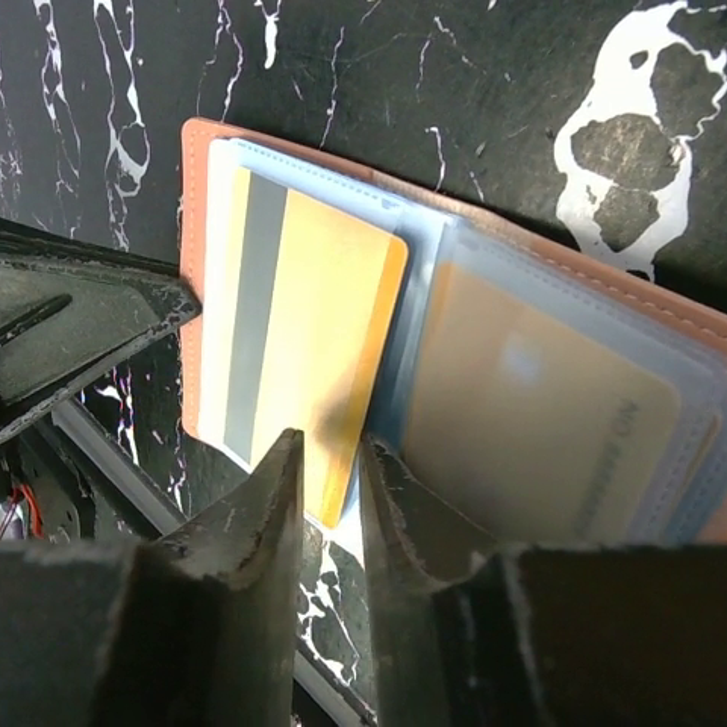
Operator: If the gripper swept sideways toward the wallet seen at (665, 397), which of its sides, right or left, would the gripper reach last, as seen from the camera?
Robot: right
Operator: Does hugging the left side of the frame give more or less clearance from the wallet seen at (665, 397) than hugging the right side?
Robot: more
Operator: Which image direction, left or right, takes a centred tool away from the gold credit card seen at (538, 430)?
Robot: left
